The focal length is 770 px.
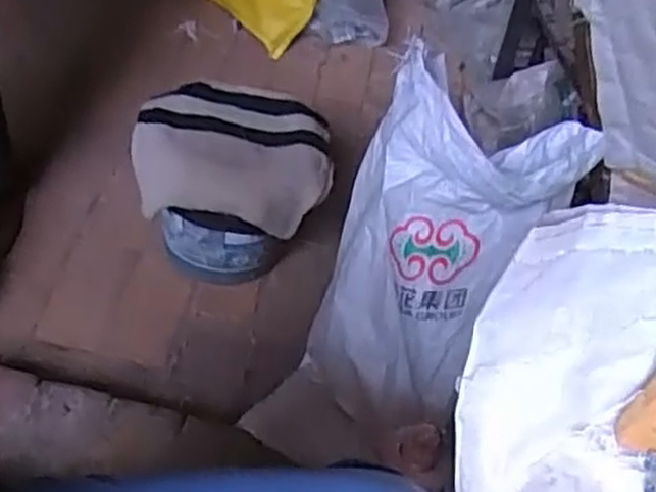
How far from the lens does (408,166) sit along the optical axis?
2.975 ft

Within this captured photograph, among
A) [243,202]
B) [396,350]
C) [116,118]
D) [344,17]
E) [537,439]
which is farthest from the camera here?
[344,17]

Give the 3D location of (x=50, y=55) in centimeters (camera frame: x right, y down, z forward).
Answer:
(-56.6, -38.9, 154.1)

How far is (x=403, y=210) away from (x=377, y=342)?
0.229 metres

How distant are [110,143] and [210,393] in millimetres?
578

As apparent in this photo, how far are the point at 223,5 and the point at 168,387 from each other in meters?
0.871

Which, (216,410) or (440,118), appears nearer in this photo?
(440,118)

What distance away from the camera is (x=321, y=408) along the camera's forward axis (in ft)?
3.689

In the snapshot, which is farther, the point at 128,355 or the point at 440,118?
the point at 128,355

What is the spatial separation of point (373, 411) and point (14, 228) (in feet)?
2.100

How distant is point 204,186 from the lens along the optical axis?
115.8cm

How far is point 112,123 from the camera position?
4.901 feet

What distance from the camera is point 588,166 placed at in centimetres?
89.1

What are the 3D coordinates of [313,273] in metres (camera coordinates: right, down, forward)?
(-0.026, 0.048, 1.382)

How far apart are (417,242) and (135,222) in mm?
692

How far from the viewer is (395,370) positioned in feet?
3.465

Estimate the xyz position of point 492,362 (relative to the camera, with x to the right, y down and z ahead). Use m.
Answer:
(0.106, 0.076, 0.508)

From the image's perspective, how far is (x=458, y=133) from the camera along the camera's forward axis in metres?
0.848

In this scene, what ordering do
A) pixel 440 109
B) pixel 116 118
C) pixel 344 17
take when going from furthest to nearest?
pixel 344 17 > pixel 116 118 > pixel 440 109

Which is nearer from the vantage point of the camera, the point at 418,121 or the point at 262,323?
the point at 418,121

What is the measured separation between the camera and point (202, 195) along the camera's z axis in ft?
3.776

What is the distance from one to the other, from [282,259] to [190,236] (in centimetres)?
22.0

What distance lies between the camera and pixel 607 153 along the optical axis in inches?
34.94
